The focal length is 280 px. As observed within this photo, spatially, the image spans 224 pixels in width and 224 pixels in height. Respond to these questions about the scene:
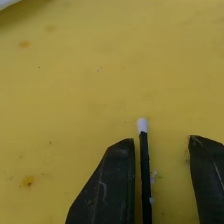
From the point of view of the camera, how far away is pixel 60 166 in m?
0.10

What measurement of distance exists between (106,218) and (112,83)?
73mm

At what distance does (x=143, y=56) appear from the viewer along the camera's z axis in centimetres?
13.7

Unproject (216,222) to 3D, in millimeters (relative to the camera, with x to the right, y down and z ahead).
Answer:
(26, 28, 66)

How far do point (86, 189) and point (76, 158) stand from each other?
0.03 metres

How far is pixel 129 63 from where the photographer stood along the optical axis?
0.438 feet

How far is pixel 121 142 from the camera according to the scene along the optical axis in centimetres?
9.4

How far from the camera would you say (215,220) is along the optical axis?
67 mm

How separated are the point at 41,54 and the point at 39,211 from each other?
8.0 centimetres

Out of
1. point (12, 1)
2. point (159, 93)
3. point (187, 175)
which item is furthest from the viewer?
point (12, 1)

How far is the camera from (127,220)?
6.2 cm

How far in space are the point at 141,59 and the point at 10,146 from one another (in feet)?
0.23

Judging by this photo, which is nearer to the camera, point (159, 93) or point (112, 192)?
point (112, 192)

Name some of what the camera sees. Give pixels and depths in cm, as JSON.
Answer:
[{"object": "match", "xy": [145, 192], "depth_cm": 9.0}]

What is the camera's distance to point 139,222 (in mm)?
84

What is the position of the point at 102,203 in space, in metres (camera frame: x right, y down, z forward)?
(-0.002, 0.022, 0.066)

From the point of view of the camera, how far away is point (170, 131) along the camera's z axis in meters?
0.11

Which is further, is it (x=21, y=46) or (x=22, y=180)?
(x=21, y=46)
